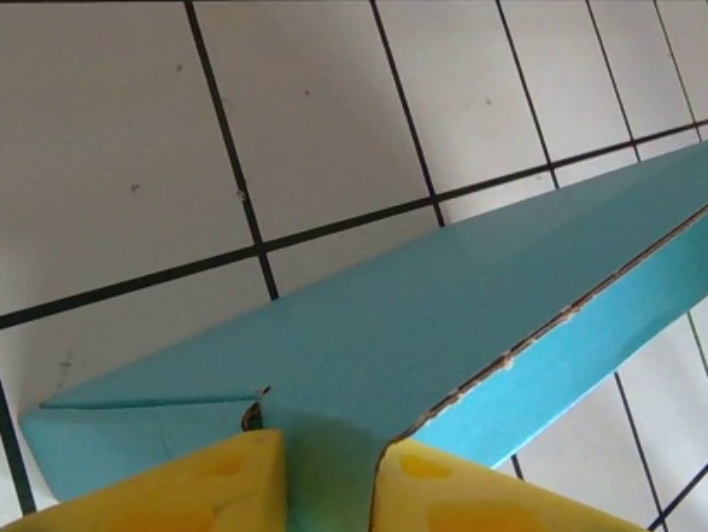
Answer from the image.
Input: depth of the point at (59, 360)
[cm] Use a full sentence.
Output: The camera sees the point at (59, 360) at a depth of 20.2 cm.
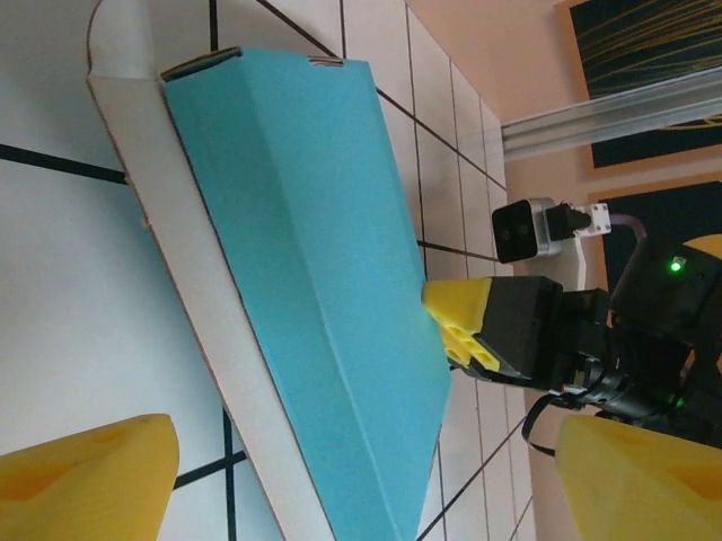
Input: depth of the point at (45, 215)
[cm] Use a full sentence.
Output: The camera sees the point at (45, 215) at a depth of 12.2 cm.
